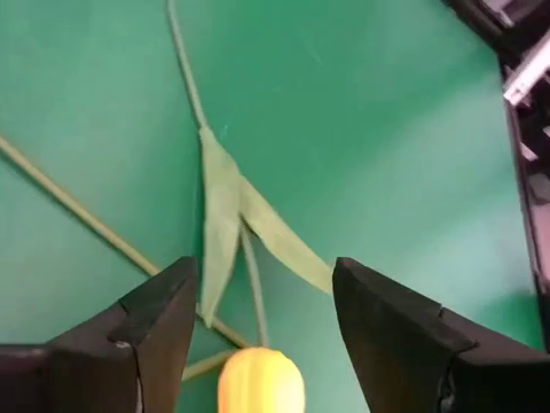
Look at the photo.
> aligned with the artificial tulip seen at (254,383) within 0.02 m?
No
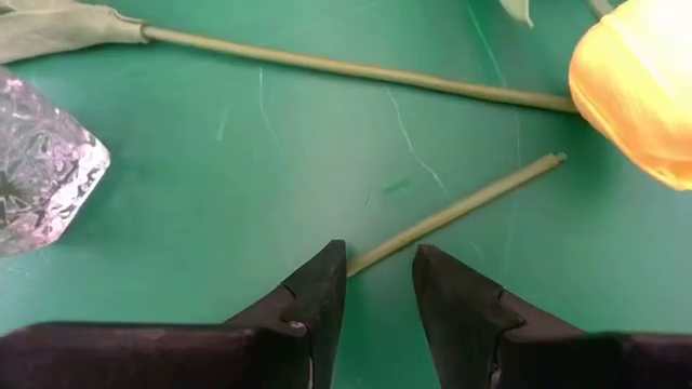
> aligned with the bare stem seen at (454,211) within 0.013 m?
No
